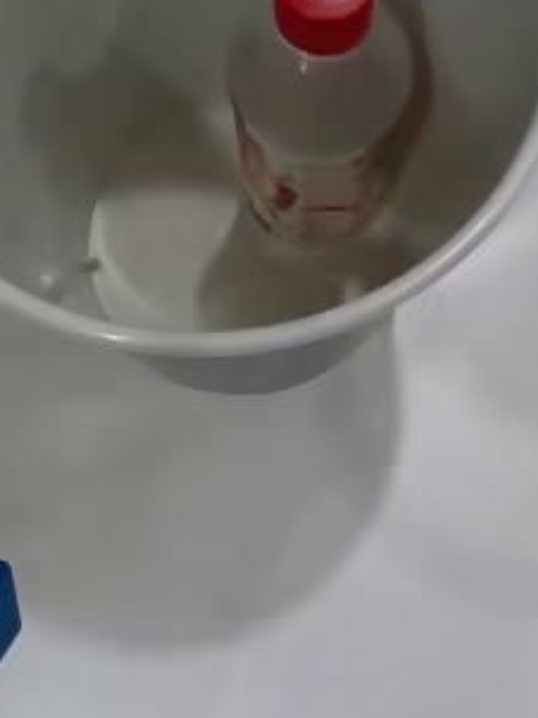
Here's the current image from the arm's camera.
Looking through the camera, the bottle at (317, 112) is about 30.7 cm away.
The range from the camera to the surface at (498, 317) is 47.1 cm.
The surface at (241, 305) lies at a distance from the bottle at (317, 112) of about 16.7 cm.
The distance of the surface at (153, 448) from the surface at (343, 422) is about 9.3 cm.
